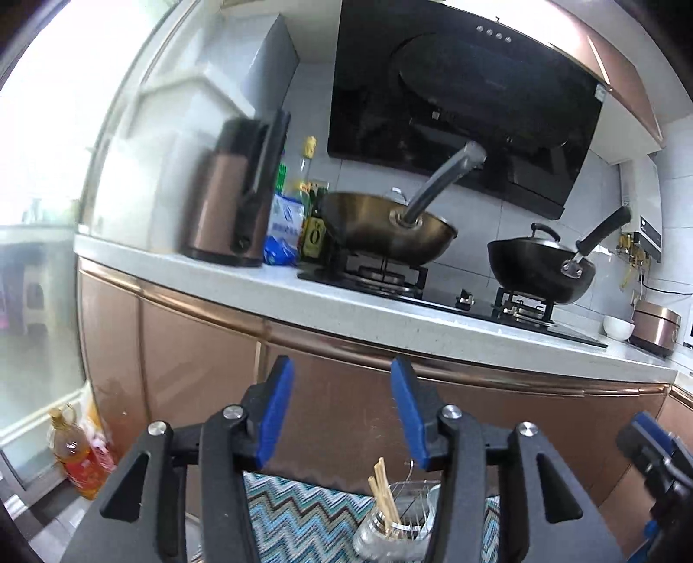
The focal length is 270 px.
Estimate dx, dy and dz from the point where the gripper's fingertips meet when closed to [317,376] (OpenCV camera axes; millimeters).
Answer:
(-34, 80, 215)

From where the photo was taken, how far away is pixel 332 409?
351 mm

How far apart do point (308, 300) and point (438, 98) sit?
585 millimetres

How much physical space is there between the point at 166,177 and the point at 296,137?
2.137ft

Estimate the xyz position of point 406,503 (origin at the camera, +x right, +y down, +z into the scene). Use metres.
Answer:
(0.088, 0.296, 0.277)

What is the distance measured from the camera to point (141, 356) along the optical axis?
15.17 inches

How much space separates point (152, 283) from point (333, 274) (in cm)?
36.7

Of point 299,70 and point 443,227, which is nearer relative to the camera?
point 443,227

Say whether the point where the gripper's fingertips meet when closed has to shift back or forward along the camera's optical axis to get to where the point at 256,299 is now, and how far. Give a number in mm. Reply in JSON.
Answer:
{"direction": "forward", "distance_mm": 204}

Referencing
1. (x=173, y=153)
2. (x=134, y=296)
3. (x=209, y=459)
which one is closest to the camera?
(x=209, y=459)

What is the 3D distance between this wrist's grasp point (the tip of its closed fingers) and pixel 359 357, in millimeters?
211

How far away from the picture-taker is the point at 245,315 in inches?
13.57

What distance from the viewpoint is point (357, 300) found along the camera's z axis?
0.332 m

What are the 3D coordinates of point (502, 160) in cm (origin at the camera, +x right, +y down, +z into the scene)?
(51.8, -42.9, 67.8)

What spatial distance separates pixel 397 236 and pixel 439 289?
0.454 metres

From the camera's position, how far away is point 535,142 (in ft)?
1.600

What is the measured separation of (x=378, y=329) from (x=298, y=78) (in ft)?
3.484

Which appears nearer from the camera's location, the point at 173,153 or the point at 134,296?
the point at 173,153

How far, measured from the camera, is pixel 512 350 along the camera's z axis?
0.999 ft

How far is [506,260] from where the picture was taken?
53.5 cm

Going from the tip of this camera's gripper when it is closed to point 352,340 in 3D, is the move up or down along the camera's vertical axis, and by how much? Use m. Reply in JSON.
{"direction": "down", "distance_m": 0.027}

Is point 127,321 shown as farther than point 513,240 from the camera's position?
No

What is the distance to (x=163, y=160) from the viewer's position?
330mm

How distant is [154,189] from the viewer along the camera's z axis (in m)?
0.338

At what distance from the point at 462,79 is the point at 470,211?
46.6 centimetres

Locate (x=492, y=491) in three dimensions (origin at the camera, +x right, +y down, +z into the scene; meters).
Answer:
(0.288, 0.385, 0.342)

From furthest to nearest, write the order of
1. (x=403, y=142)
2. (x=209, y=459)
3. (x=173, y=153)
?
1. (x=403, y=142)
2. (x=173, y=153)
3. (x=209, y=459)
